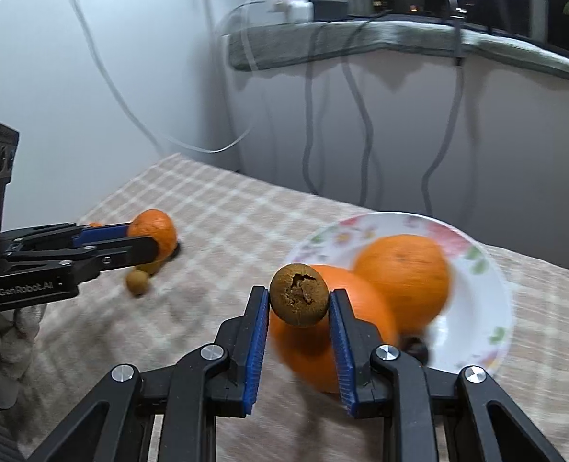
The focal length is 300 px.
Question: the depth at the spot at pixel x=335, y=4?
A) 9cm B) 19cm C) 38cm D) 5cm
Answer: C)

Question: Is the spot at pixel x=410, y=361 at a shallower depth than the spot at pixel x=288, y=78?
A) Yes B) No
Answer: A)

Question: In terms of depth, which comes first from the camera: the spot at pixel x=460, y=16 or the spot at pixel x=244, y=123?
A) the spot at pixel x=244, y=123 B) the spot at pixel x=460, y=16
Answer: B)

